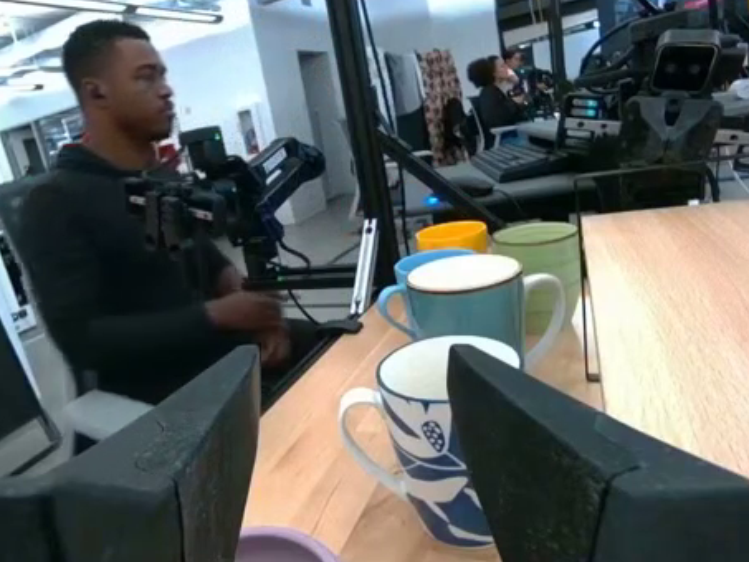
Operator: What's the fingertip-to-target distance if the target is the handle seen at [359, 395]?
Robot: 225 mm
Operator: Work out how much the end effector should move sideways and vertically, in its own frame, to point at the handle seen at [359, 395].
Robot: 18 mm right; 128 mm down
